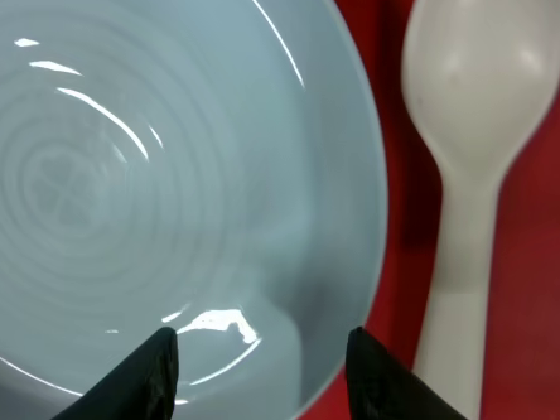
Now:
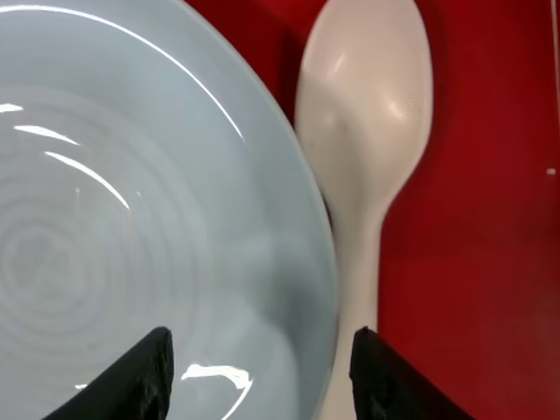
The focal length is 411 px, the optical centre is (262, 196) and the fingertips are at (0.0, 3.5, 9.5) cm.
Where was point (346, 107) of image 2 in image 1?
[467, 49]
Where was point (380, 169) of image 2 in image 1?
[499, 126]
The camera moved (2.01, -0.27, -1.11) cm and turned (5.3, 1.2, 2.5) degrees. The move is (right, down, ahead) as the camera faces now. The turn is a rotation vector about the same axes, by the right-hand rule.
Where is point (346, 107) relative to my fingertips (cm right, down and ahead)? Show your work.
In image 1: (467, 49)
Lens distortion: small
Without the rotation = (467, 49) rotated by (-5.3, -1.2, -2.5) degrees = (445, 84)
Parallax in x = 445 - 346 = 99 px
Pixels from centre = 445 - 262 = 183 px
Depth = (focal length * move right - pixels from centre * move ahead) / parallax = (411 * 2.01 - 183 * (-1.11)) / 99 = (826.11 - (-203.13)) / 99 = 1029.24 / 99 = 10.4 cm
Right of the camera = (x - centre x) * depth / focal length = (346 - 262) * 10.4 / 411 = 2.1 cm
Down from the camera = (y - centre y) * depth / focal length = (107 - 196) * 10.4 / 411 = -2.3 cm
Offset = (right, down, depth) - fingertips = (2.1, -2.3, 10.4) - (0.0, 3.5, 9.5) = (2.1, -5.8, 0.9) cm
Between the fingers? no
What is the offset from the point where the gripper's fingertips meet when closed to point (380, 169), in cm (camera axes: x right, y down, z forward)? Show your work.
In image 1: (499, 126)
Lens distortion: small
Without the rotation = (499, 126) rotated by (-5.3, -1.2, -2.5) degrees = (482, 155)
Parallax in x = 482 - 380 = 102 px
Pixels from centre = 482 - 262 = 220 px
Depth = (focal length * move right - pixels from centre * move ahead) / parallax = (411 * 2.01 - 220 * (-1.11)) / 102 = (826.11 - (-244.2)) / 102 = 1070.31 / 102 = 10.5 cm
Right of the camera = (x - centre x) * depth / focal length = (380 - 262) * 10.5 / 411 = 3.0 cm
Down from the camera = (y - centre y) * depth / focal length = (169 - 196) * 10.5 / 411 = -0.7 cm
Offset = (right, down, depth) - fingertips = (3.0, -0.7, 10.5) - (0.0, 3.5, 9.5) = (3.0, -4.2, 1.0) cm
Between the fingers? no
